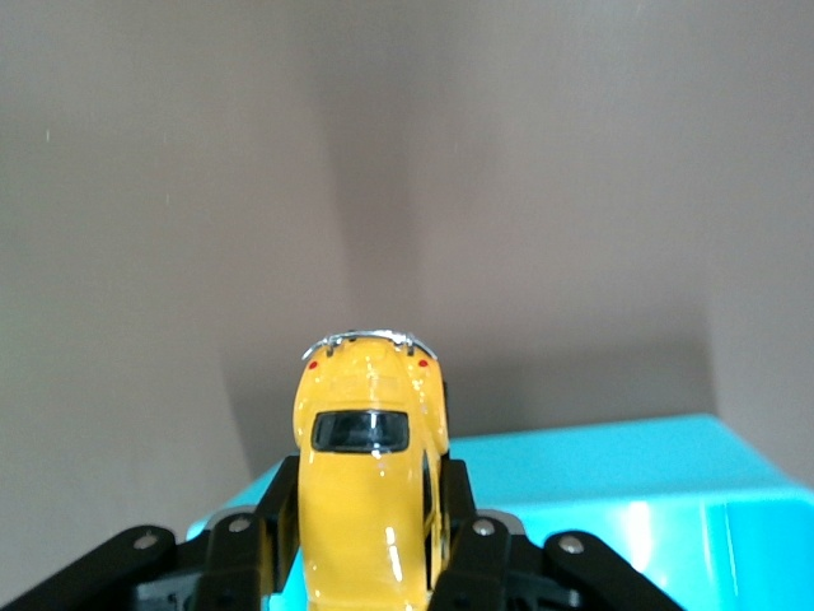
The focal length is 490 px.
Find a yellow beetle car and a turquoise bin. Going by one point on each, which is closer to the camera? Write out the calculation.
Yellow beetle car: pixel (372, 438), depth ≈ 13.1 cm
Turquoise bin: pixel (710, 537), depth ≈ 30.5 cm
Comparison: 13.1 < 30.5
Closer to the camera: yellow beetle car
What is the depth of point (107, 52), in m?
0.341
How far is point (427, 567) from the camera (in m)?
0.138
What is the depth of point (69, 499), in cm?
43.6
